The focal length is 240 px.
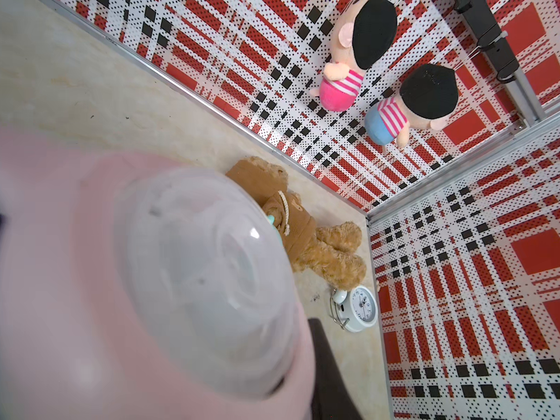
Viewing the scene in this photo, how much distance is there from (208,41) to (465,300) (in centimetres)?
77.3

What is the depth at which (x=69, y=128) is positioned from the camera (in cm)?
37.0

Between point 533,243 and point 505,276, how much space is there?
81mm

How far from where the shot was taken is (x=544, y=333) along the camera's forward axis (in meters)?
0.385

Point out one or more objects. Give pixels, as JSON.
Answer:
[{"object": "pink handle ring", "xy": [66, 327]}]

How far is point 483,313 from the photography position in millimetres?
469

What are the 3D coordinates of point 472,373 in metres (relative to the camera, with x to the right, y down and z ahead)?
(0.385, 0.305, 0.449)

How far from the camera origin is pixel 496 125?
0.524m

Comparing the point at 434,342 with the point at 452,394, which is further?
the point at 434,342

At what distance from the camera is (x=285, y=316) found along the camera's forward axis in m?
0.074

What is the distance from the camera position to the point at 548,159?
0.464 m

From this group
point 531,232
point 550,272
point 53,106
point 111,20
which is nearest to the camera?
point 53,106

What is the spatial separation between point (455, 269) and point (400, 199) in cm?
24.9

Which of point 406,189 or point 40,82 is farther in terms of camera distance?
point 406,189

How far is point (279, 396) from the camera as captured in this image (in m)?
0.067

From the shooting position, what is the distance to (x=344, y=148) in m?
0.653

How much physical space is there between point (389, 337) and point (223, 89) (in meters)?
0.736

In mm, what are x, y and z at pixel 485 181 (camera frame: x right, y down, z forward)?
(515, -66, 552)
